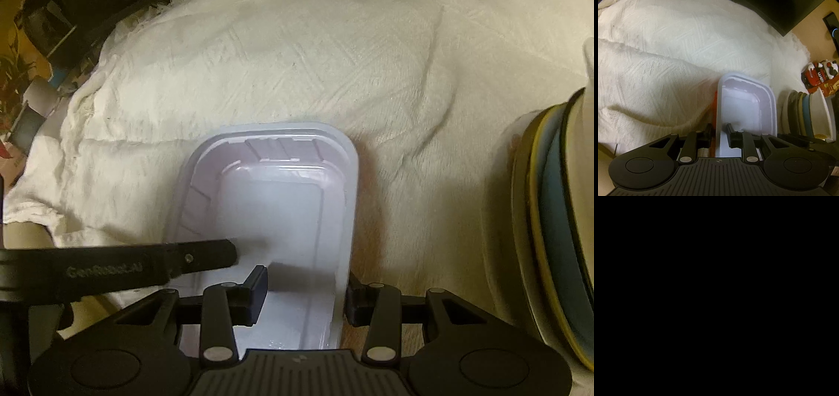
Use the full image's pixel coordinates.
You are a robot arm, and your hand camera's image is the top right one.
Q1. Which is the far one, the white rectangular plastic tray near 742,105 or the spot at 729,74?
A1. the white rectangular plastic tray near 742,105

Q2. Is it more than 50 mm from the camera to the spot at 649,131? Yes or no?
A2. yes

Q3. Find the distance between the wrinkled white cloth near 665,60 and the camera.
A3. approximately 154 mm

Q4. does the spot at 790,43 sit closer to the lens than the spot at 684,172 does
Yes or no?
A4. no

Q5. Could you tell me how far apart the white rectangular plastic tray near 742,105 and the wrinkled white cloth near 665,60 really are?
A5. approximately 143 mm

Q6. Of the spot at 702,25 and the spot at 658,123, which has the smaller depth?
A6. the spot at 658,123

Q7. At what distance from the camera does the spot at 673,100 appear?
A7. approximately 147 mm

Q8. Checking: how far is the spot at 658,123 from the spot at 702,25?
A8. approximately 193 mm

